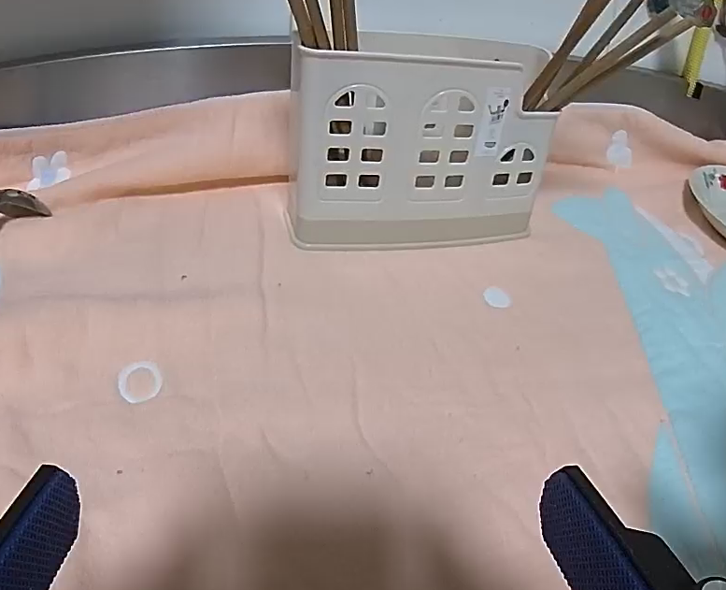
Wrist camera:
Does the point at (32, 179) appear deeper in the image than the orange towel at (304, 359)? (Y/N)
Y.
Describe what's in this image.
A holder with window-shaped cutouts and wooden sticks in it stands on a patterned cloth, with two dark blue gripper fingers in the foreground.
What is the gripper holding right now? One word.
Nothing
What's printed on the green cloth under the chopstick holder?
The cloth is peach, not green, with white shapes and a light blue design on it.
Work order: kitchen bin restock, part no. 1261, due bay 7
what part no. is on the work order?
Part no. 1261
what depth is the cream utensil holder at (420, 149) at
(Unit: cm) Digits only.
37.2
